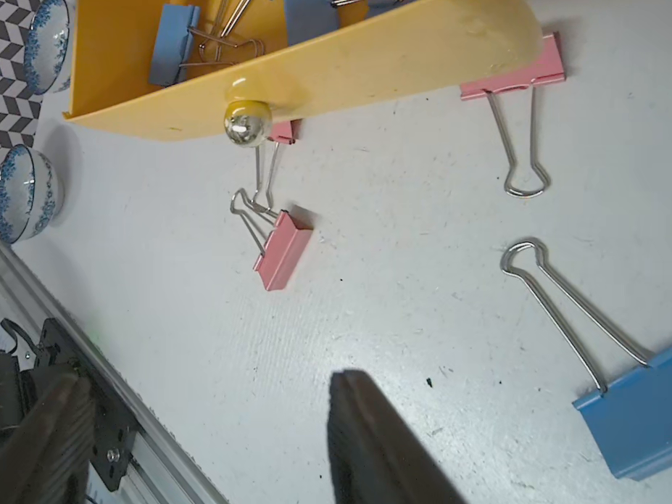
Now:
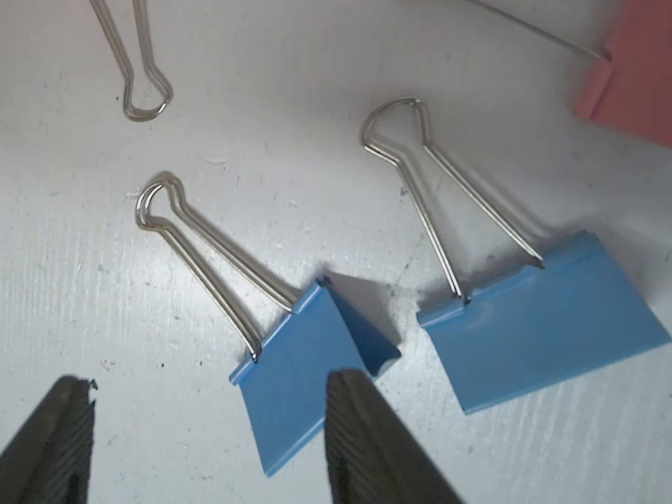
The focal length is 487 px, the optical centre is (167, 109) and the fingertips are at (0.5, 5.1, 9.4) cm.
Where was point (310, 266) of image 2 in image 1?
[665, 335]
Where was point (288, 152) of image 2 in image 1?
[657, 244]
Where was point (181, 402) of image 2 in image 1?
[513, 416]
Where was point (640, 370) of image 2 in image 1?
out of view
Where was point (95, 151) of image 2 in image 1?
[469, 210]
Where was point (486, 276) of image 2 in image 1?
out of view
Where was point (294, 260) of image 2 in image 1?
[650, 328]
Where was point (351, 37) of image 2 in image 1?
out of view
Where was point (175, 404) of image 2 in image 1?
[506, 416]
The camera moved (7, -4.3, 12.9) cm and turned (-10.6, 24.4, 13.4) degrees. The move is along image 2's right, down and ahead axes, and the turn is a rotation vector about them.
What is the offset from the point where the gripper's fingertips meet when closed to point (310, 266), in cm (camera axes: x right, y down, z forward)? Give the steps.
In image 1: (665, 335)
Lens distortion: small
Without the rotation = (665, 335) rotated by (10.6, -24.4, -13.4) degrees = (363, 126)
Shift in y = 126 - 266 = -140 px
Pixels from centre = 126 - 109 = 17 px
Depth = (focal length * move down - pixels from centre * move ahead) / shift = (487 * (-4.3) - 17 * 12.9) / (-140) = (-2094.1 - 219.3) / (-140) = -2313.4 / (-140) = 16.5 cm
Right of the camera ≈ 4.8 cm
Down from the camera ≈ 5.0 cm
Offset = (right, down, depth) - fingertips = (4.8, 5.0, 16.5) - (0.5, 5.1, 9.4) = (4.3, -0.1, 7.1) cm
Between the fingers? no
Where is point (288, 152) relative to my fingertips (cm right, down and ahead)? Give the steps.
In image 1: (657, 244)
Lens distortion: small, but non-square pixels can throw off triangulation
Depth by eye ≈ 15.7 cm
Right of the camera = (x - centre x) * depth / focal length = (288 - 167) * 15.7 / 487 = 3.9 cm
Down from the camera = (y - centre y) * depth / focal length = (152 - 109) * 15.7 / 487 = 1.4 cm
Offset = (right, down, depth) - fingertips = (3.9, 1.4, 15.7) - (0.5, 5.1, 9.4) = (3.4, -3.7, 6.3) cm
Between the fingers? no
